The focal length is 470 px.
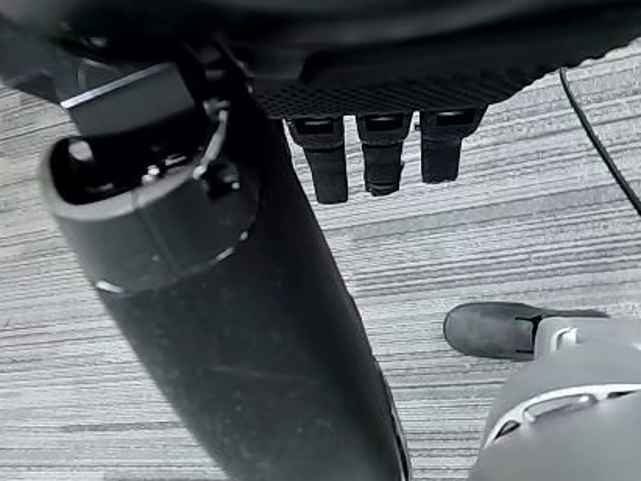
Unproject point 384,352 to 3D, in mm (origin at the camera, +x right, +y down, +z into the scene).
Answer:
(85, 148, 628)

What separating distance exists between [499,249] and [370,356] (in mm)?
531

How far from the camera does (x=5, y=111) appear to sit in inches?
36.04

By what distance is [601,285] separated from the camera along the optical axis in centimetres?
54.3

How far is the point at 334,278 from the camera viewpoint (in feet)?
0.278

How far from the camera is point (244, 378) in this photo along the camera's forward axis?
0.261ft

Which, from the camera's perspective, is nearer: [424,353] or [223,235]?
[223,235]

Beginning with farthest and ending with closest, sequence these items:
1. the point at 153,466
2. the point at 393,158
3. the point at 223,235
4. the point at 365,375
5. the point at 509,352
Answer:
the point at 153,466 > the point at 509,352 > the point at 393,158 > the point at 365,375 > the point at 223,235

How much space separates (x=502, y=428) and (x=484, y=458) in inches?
0.77

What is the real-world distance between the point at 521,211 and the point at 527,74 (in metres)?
0.549

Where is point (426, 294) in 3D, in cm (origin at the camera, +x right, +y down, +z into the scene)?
(13.8, 7.0, 61.0)

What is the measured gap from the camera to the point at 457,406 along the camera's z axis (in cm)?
59.1

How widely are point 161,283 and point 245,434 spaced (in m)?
0.036

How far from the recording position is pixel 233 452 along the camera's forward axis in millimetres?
90

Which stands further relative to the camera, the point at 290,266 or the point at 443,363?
the point at 443,363

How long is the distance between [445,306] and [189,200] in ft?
1.884

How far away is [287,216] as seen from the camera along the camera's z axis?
7.3cm

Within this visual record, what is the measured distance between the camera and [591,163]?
55.4cm

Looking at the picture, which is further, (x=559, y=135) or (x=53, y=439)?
(x=53, y=439)

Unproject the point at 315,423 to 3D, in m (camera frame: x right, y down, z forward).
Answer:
(-0.001, 0.034, 0.088)

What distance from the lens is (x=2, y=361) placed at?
2.913ft

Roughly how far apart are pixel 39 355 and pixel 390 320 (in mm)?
641

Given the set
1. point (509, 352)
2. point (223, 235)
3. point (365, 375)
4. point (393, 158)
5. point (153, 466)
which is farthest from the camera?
point (153, 466)
